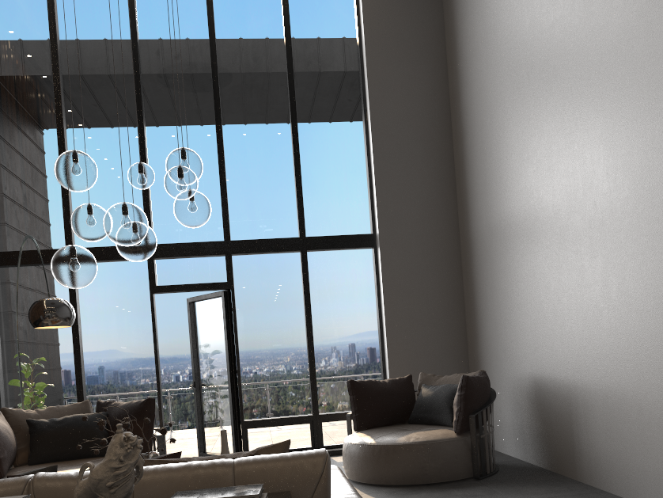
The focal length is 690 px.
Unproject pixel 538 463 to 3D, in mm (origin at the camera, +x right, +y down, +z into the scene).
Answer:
(1865, 1916, 5972)

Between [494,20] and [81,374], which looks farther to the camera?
[81,374]

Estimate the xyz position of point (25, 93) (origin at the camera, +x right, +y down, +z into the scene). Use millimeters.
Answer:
(-3362, -1671, 8119)

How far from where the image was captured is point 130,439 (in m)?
1.97

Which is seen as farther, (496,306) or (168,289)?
(168,289)

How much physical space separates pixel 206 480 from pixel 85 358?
6.00m

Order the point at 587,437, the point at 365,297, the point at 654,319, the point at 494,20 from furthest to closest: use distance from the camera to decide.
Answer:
1. the point at 365,297
2. the point at 494,20
3. the point at 587,437
4. the point at 654,319

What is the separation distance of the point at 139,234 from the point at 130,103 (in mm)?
4762

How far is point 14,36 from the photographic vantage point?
8207 mm

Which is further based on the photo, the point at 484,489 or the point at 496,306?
the point at 496,306

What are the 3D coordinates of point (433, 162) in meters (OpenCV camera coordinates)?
(1.19, -0.98, 8.24)

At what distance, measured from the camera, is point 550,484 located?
17.0ft

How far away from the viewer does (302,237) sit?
8.10 metres

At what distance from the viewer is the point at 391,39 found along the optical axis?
841 cm

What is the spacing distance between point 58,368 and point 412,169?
457 cm

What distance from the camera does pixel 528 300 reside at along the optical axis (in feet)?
20.2

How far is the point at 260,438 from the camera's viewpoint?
25.5 ft

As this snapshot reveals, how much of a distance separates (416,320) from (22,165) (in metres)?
4.70

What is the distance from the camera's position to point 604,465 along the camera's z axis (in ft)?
15.7

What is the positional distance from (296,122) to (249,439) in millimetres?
3676

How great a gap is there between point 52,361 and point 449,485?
4687 millimetres

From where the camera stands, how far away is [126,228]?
3.84 m

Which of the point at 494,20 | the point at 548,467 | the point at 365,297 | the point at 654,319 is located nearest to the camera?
the point at 654,319
